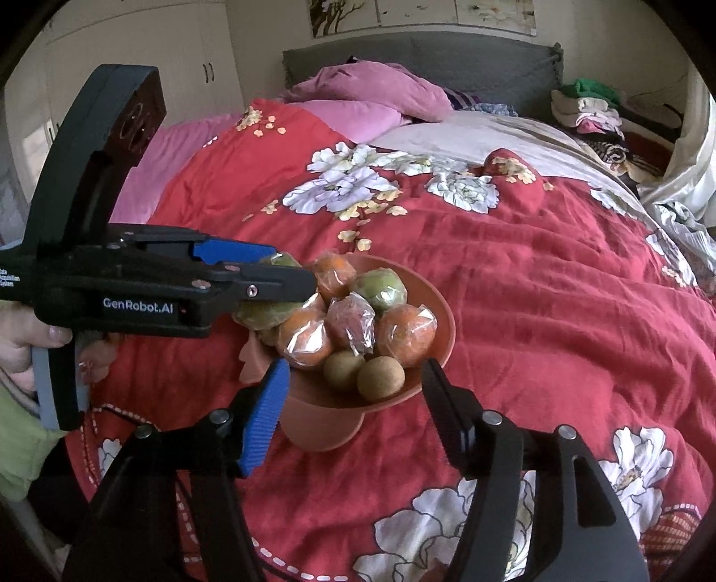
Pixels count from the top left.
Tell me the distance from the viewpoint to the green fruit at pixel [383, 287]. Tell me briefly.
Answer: Maybe 7.2 in.
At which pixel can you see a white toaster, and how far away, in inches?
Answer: I can't spot any white toaster.
